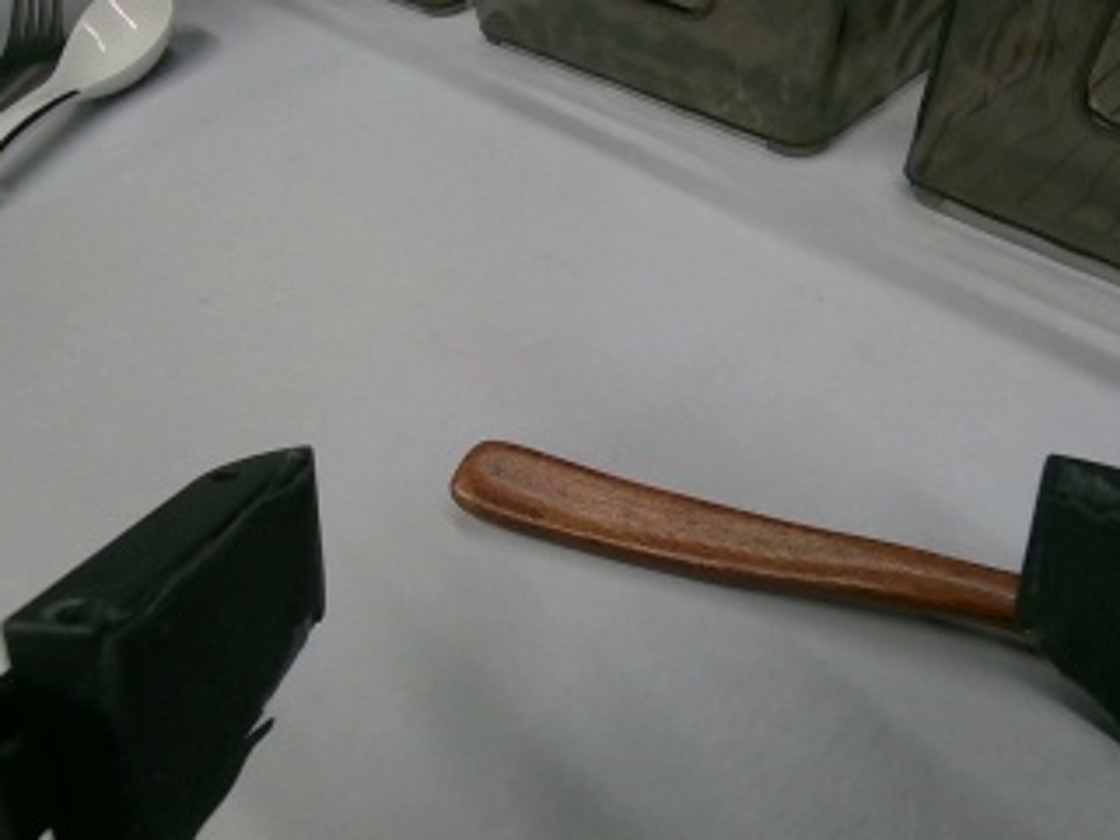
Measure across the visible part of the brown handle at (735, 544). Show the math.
True span ~ 1.3 cm
Endpoints: (725, 583), (744, 511)
Apparent span = sqrt((744 - 725)**2 + (583 - 511)**2) = 74 px
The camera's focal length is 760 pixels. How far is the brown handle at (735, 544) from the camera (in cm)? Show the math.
Depth = focal length * true span / apparent span = 760 * 1.3 / 74 = 13.4 cm
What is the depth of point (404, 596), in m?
0.14
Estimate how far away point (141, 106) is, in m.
0.28
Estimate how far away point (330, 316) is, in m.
0.19
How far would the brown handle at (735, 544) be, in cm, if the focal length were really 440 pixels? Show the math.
Depth = focal length * true span / apparent span = 440 * 1.3 / 74 = 7.7 cm
